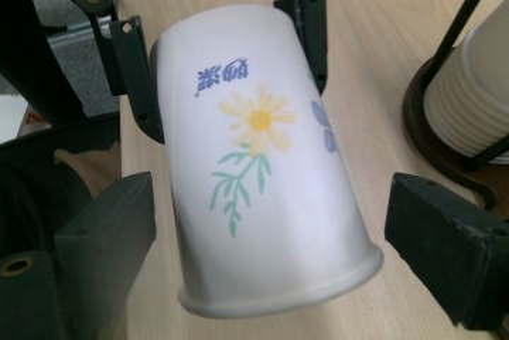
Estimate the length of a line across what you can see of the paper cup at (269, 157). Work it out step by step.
True size: about 4.1 cm
Edge pixels: (170, 168), (335, 150)
Size in pixels = sqrt((335 - 170)^2 + (168 - 150)^2) = 166 px
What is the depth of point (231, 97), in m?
0.072
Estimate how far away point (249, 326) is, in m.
0.168
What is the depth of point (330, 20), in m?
0.245
